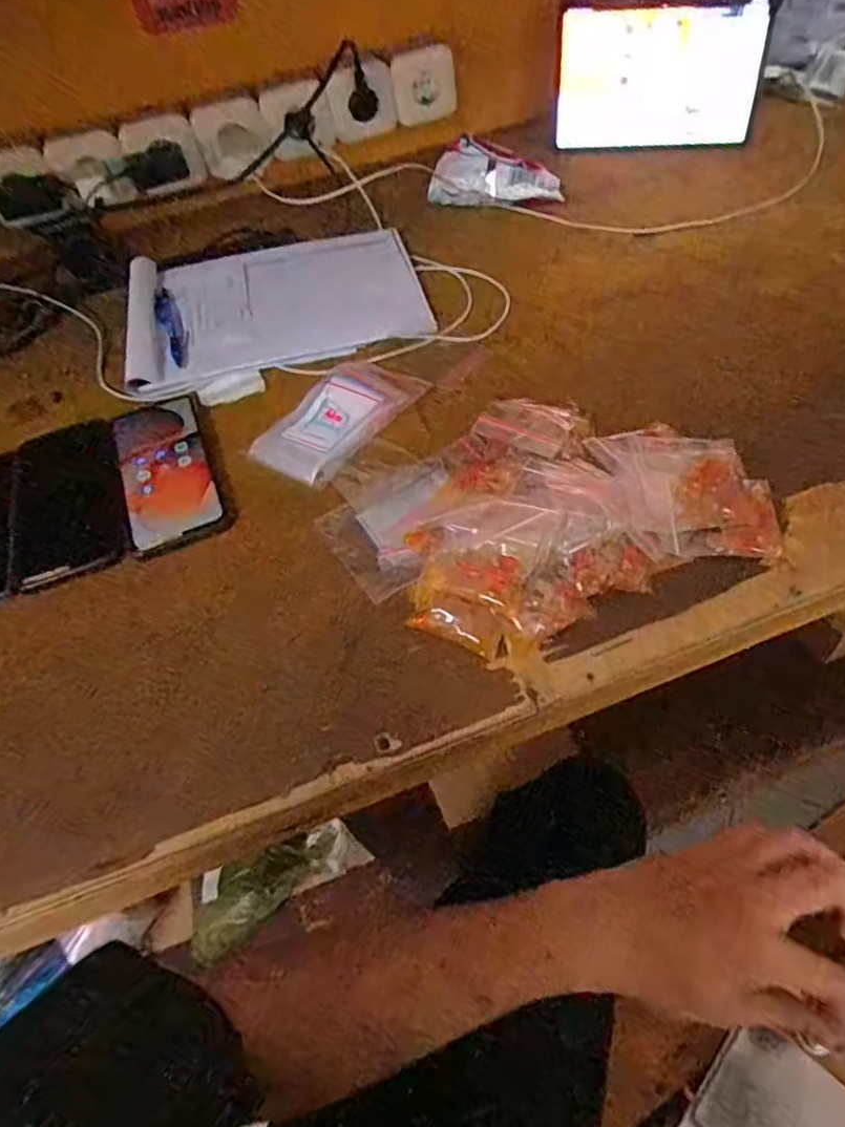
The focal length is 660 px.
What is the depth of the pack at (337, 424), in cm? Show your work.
Edge pixels: (249, 457), (426, 385)
Physical span ≈ 16.8 cm
Apparent span = sqrt((426 - 249)^2 + (457 - 385)^2) = 191 px
Distance = focal length * physical span / apparent span = 660 * 16.8 / 191 = 58.1 cm
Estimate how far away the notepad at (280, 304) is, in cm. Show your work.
Edge pixels: (124, 334), (418, 278)
Physical span ≈ 32.1 cm
Apparent span = sqrt((418 - 124)^2 + (334 - 278)^2) = 299 px
Distance = focal length * physical span / apparent span = 660 * 32.1 / 299 = 70.9 cm
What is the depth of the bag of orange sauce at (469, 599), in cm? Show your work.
Edge pixels: (412, 604), (518, 604)
Physical span ≈ 7.3 cm
Apparent span = 518 - 412 = 106 px
Distance = focal length * physical span / apparent span = 660 * 7.3 / 106 = 45.5 cm
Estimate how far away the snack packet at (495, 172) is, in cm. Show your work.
Edge pixels: (428, 183), (561, 186)
Physical span ≈ 16.4 cm
Apparent span = sqrt((561 - 428)^2 + (186 - 183)^2) = 133 px
Distance = focal length * physical span / apparent span = 660 * 16.4 / 133 = 81.4 cm
